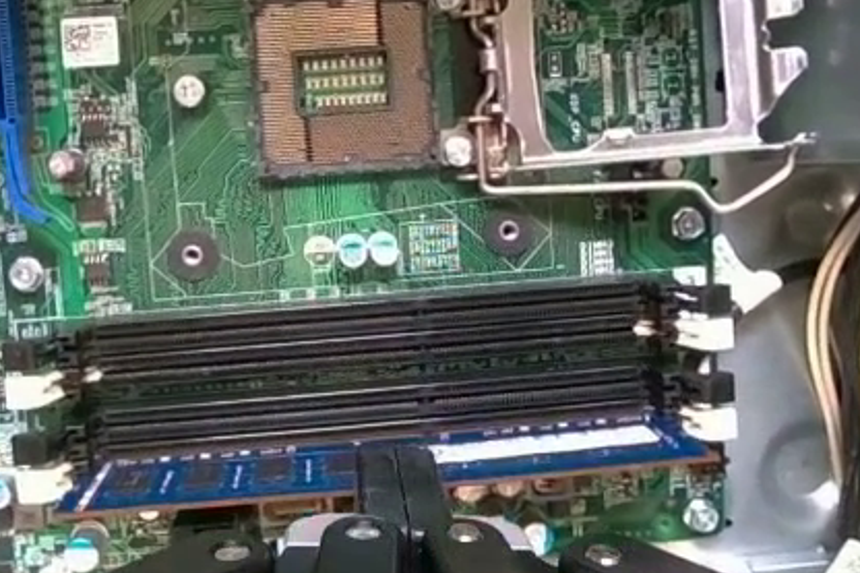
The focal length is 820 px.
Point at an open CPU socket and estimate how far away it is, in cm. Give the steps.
Pixel: (321, 83)
Edge pixels: (259, 89), (428, 78)
Size in the image = √((428 - 259)² + (89 - 78)²) = 169 px
Actual size ≈ 3.9 cm
Depth = focal length · actual size / size in the image = 820 · 3.9 / 169 = 18.9 cm
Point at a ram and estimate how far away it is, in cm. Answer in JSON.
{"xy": [220, 474], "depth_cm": 18.0}
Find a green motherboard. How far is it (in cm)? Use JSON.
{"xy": [193, 191], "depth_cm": 19.0}
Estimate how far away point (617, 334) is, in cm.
19.1
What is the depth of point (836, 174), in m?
0.203
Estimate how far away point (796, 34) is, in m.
0.169
